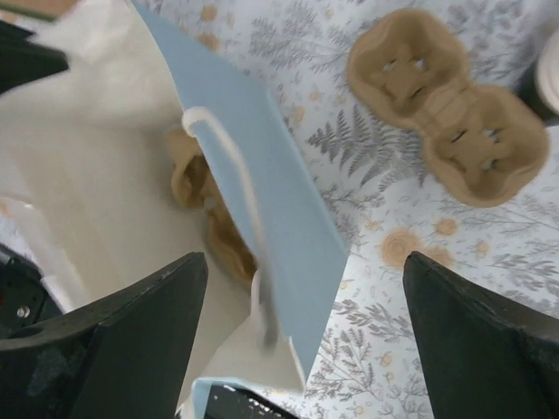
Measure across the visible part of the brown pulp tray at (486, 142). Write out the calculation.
True size ≈ 21.4 cm
Edges: (368, 30), (523, 184)
Size in the image = √((523 − 368)² + (184 − 30)²) = 218 px
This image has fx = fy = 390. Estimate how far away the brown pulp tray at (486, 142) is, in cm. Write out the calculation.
Depth = focal length × true size ÷ size in the image = 390 × 21.4 ÷ 218 = 38.3 cm
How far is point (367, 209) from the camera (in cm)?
44.9
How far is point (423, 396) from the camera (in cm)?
44.5
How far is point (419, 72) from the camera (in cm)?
42.4
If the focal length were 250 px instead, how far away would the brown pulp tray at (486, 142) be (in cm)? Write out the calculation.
Depth = focal length × true size ÷ size in the image = 250 × 21.4 ÷ 218 = 24.5 cm
